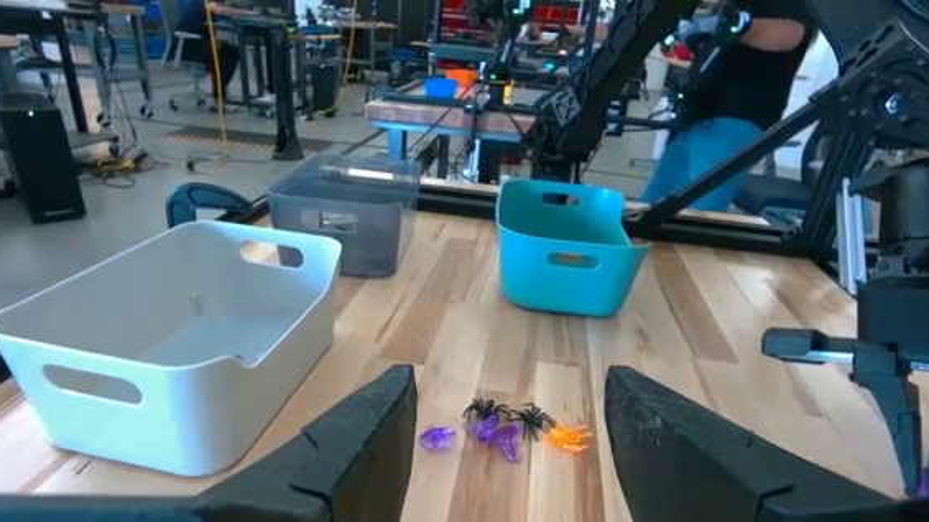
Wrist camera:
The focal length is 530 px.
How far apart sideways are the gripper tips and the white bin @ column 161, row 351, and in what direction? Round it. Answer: 0.24 meters to the left.
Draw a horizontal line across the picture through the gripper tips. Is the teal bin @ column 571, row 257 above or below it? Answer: Above.
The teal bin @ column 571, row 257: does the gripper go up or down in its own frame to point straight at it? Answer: Down.
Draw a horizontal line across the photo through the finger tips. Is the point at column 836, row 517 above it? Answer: No.
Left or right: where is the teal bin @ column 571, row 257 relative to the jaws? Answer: Right.
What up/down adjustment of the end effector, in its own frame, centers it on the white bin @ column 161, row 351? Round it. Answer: 0.12 meters down.
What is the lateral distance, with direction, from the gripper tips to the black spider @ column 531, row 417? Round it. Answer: 0.03 meters to the right.
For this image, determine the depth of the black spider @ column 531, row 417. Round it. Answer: 0.37 meters.
